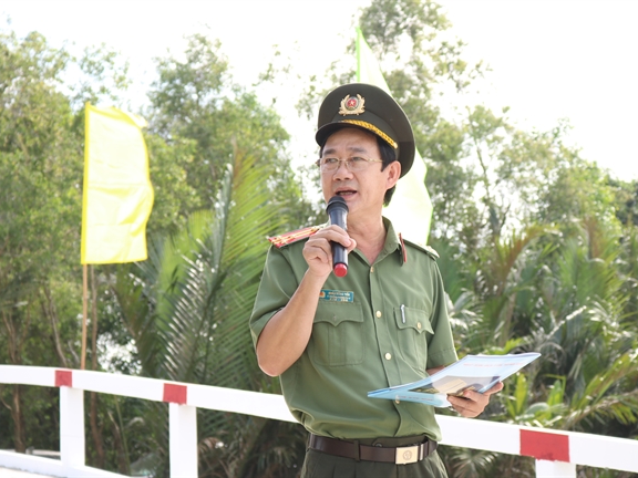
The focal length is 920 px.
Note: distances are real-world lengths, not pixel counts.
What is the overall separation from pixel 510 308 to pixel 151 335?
4291mm

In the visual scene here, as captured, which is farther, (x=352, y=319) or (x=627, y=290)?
(x=627, y=290)

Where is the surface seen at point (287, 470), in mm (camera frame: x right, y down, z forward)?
(-314, 2306, 9093)

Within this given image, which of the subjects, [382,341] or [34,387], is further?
[34,387]

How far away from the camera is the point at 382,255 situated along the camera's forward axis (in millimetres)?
2604

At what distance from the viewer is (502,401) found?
853 centimetres

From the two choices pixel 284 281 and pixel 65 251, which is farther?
pixel 65 251

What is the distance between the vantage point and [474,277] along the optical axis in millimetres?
11823

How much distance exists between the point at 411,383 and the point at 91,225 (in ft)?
25.3

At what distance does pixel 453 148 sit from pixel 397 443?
17.6 metres

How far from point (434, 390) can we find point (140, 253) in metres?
7.87

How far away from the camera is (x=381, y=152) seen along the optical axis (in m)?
2.57

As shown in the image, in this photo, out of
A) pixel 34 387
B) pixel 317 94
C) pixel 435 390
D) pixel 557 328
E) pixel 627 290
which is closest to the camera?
pixel 435 390

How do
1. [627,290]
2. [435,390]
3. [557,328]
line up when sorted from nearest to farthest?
[435,390], [557,328], [627,290]

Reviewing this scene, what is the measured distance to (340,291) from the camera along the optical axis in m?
2.49

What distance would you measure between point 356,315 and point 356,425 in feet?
0.96

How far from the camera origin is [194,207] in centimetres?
1804

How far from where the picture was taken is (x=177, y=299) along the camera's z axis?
31.3 feet

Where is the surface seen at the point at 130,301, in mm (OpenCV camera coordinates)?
(-2049, 679, 9927)

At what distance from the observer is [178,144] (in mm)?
18231

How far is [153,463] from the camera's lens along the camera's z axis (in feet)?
31.6

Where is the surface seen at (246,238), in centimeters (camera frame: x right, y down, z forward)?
(-74, -1, 934)

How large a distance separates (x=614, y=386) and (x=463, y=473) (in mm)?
2884
